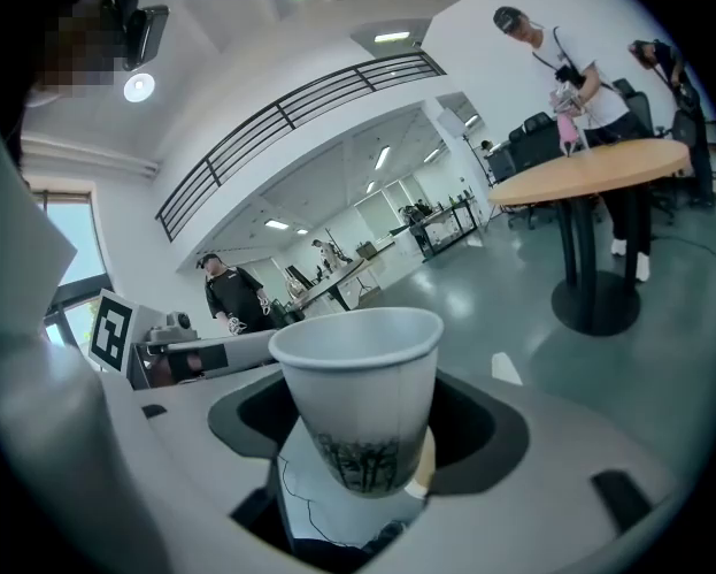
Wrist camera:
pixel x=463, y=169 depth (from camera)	7.8 ft
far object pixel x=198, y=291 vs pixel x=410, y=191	Pixel x=410, y=191
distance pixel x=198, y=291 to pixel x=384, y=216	22.3 ft
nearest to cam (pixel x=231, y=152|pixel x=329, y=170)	Pixel x=231, y=152
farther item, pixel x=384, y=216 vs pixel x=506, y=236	Pixel x=384, y=216
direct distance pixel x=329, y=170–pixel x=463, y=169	9.1 ft
